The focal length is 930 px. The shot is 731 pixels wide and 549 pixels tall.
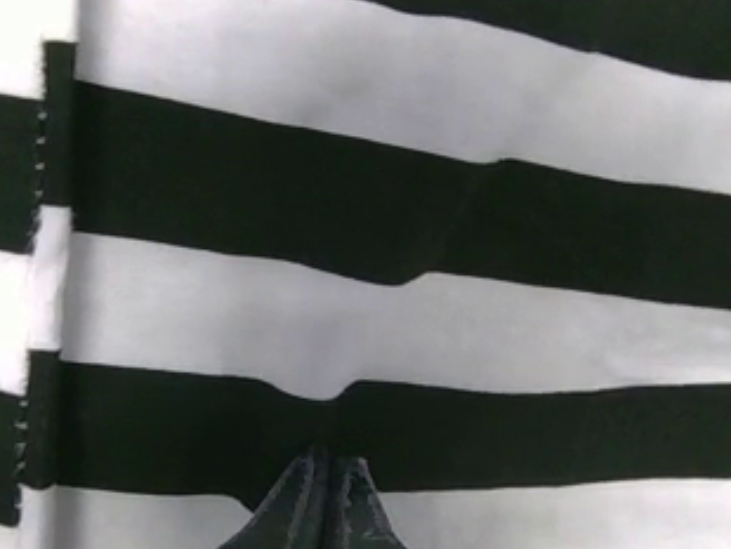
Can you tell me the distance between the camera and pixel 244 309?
0.471 feet

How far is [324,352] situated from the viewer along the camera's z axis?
0.489 feet

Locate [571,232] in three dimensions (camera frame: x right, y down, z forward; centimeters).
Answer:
(3.5, -0.7, 15.8)

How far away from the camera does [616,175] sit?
158mm

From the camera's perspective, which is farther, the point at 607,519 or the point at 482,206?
the point at 607,519

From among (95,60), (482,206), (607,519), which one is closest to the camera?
(95,60)

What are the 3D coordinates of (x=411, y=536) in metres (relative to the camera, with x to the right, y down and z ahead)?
(0.008, 0.046, 0.160)

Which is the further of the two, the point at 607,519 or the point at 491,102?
the point at 607,519

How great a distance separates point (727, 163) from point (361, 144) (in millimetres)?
67

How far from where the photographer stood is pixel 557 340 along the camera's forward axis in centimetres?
16.1

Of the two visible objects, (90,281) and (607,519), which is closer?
(90,281)

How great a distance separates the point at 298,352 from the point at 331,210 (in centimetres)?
2.3

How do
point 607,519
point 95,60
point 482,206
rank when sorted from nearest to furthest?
1. point 95,60
2. point 482,206
3. point 607,519

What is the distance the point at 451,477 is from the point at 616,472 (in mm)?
34

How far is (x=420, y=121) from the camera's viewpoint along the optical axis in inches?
5.74

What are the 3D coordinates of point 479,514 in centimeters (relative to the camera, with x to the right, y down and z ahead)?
(2.1, 4.4, 16.4)

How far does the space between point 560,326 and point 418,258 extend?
3.0 cm

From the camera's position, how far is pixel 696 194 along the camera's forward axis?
6.41 inches

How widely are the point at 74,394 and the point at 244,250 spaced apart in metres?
0.034

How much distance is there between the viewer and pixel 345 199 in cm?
14.5

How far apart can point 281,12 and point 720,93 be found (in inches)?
3.01

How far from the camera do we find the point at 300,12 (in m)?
0.137

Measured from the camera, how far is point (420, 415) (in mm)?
157
